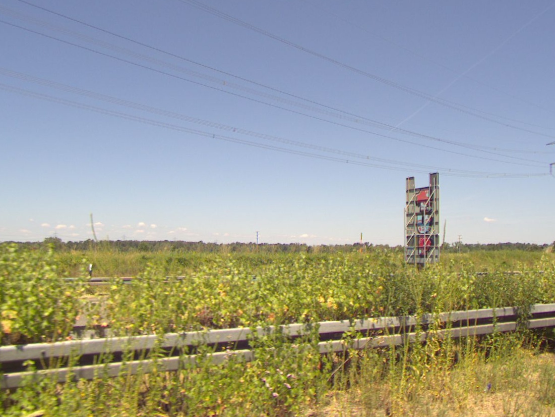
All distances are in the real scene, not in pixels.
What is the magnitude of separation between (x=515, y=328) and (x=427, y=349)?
94.2 inches

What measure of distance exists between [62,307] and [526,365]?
4608 millimetres

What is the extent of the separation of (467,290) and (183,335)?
4.03 meters

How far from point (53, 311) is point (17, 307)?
0.27 m

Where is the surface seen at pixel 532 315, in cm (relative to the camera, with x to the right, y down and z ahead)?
(343, 139, 677)

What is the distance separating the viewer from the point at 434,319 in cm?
513

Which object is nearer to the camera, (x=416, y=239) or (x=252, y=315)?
(x=252, y=315)

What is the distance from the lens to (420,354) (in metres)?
4.91

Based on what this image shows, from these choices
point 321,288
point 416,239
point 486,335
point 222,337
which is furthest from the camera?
point 416,239

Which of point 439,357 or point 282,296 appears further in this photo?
point 439,357

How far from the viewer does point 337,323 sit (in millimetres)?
4886

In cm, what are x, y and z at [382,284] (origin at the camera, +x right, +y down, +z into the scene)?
(113, 79, 534)

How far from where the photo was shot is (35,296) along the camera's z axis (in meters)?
3.69

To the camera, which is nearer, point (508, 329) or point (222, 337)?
point (222, 337)

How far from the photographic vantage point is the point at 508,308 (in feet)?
21.1

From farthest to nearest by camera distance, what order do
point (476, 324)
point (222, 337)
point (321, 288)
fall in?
1. point (476, 324)
2. point (321, 288)
3. point (222, 337)

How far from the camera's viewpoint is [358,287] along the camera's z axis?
5.24 meters

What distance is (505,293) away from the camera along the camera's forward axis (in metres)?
6.60

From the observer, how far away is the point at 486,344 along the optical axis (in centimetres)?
570

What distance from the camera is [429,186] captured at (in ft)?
116

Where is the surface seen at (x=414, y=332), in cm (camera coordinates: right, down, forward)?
(127, 111, 460)

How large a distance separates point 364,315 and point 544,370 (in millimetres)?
1801

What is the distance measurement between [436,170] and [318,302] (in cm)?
3225
